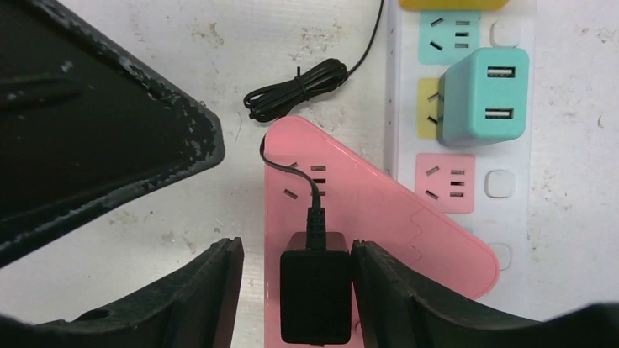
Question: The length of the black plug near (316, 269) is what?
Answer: 4.0 cm.

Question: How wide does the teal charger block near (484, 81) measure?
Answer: 3.7 cm.

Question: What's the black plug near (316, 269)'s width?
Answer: 2.6 cm.

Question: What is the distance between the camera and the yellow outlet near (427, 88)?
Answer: 20.4 cm.

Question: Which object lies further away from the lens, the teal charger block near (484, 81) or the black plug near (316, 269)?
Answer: The teal charger block.

